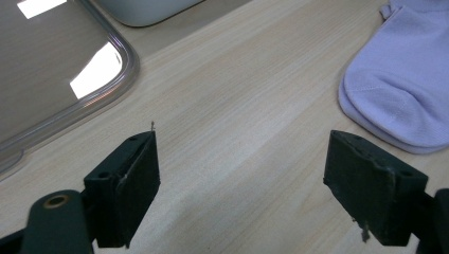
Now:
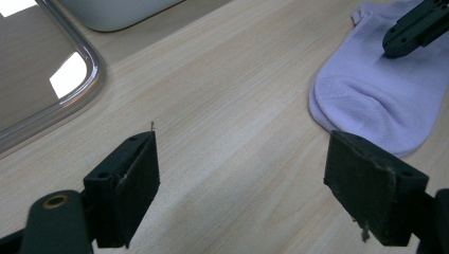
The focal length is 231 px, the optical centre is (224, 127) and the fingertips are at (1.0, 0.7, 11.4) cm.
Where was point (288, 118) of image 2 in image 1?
[317, 111]
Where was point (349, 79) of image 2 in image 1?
[381, 73]
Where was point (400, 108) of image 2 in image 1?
[435, 102]
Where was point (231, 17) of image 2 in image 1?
[258, 12]
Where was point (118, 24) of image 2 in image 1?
[149, 20]
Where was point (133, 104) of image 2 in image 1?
[166, 95]
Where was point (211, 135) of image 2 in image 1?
[241, 126]
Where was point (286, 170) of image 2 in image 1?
[316, 162]
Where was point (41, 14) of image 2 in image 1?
[77, 10]
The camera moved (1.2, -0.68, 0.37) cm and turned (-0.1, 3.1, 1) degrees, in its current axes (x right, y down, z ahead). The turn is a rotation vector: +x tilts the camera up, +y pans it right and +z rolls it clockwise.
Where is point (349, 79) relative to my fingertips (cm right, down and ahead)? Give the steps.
Match in image 1: (381, 73)
Lens distortion: small
With the camera's turn undone = (381, 73) rotated by (0.1, -3.1, -1) degrees = (362, 72)
Parallax in x = 362 - 349 = 13 px
Pixels from centre = 362 - 224 = 138 px
Depth = (focal length * move right - pixels from centre * move ahead) / parallax = (231 * 1.2 - 138 * 0.37) / 13 = (277.2 - 51.06) / 13 = 226.14 / 13 = 17.4 cm
Right of the camera = (x - centre x) * depth / focal length = (349 - 224) * 17.4 / 231 = 9.4 cm
Down from the camera = (y - centre y) * depth / focal length = (79 - 127) * 17.4 / 231 = -3.6 cm
From the fingertips = (right, down, depth) - fingertips = (9.4, -3.6, 17.4) - (1.0, 0.7, 11.4) = (8.4, -4.3, 6.0) cm
If I closed now, would that point be between the fingertips? no
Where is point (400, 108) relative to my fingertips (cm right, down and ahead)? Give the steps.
Match in image 1: (435, 102)
Lens distortion: small
With the camera's turn undone = (435, 102) rotated by (0.1, -3.1, -1) degrees = (413, 99)
Parallax in x = 413 - 400 = 13 px
Pixels from centre = 413 - 224 = 189 px
Depth = (focal length * move right - pixels from centre * move ahead) / parallax = (231 * 1.2 - 189 * 0.37) / 13 = (277.2 - 69.93) / 13 = 207.27 / 13 = 15.9 cm
Right of the camera: about 12.3 cm
Down from the camera: about -1.3 cm
From the fingertips = (right, down, depth) - fingertips = (12.3, -1.3, 15.9) - (1.0, 0.7, 11.4) = (11.3, -2.0, 4.5) cm
If I closed now, would that point be between the fingertips? no
